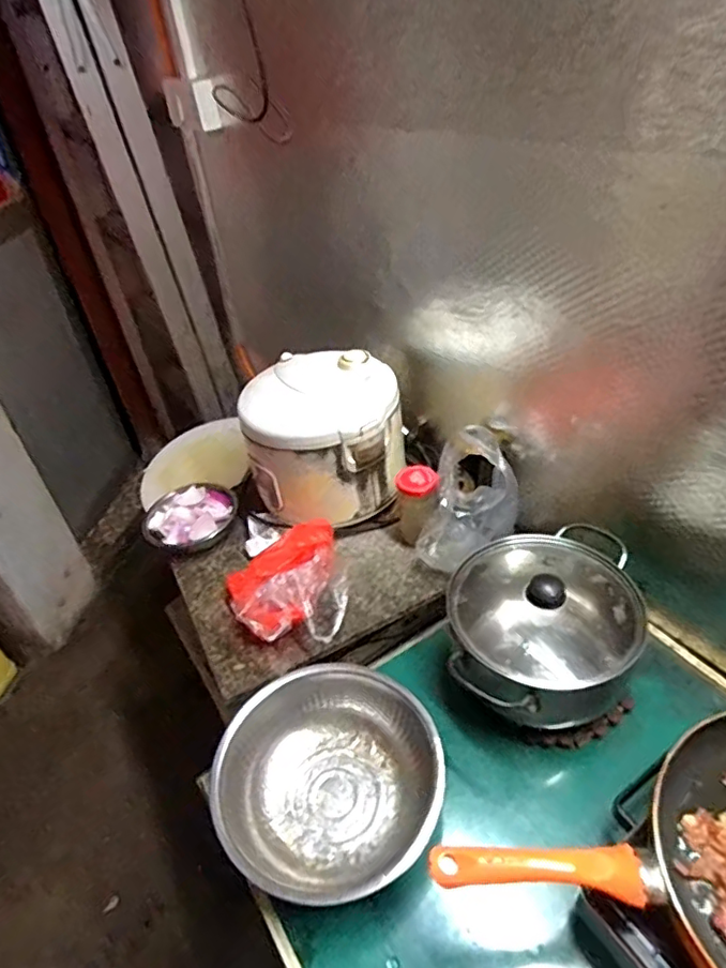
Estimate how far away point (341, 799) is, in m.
0.591
